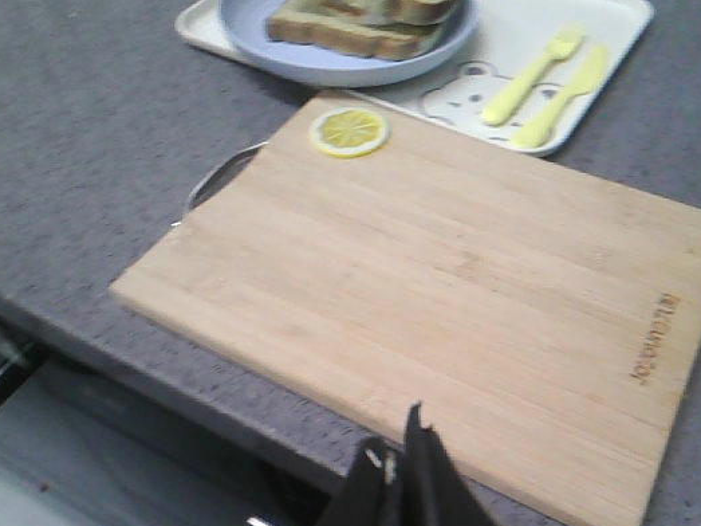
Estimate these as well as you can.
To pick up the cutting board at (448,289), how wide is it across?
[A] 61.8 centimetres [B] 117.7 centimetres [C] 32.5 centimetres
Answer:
[C]
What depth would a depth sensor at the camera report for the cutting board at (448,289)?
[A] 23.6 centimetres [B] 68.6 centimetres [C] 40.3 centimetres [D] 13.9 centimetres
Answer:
[C]
